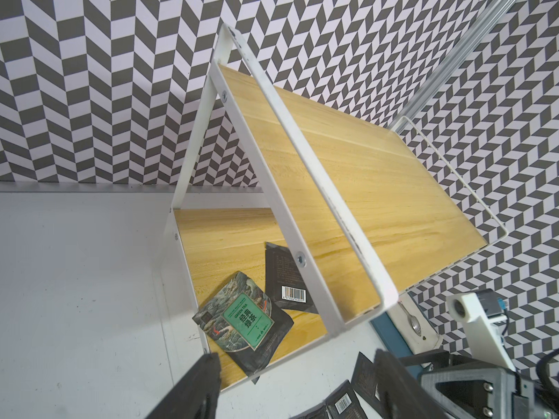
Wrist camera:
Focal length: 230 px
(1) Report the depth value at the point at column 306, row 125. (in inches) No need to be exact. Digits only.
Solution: 8
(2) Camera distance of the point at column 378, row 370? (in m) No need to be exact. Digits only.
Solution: 0.08
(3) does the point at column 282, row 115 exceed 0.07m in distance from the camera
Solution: Yes.
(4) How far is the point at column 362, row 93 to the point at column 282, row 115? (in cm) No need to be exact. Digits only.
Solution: 56
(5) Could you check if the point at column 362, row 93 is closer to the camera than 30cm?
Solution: No.
